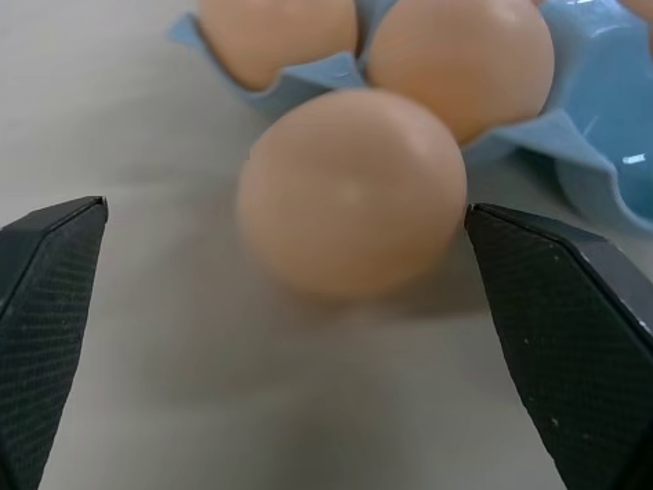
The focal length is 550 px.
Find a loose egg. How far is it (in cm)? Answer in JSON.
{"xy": [352, 193], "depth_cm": 9.0}
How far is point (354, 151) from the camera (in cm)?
9.2
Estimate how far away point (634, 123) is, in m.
0.12
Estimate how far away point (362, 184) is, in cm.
9.0
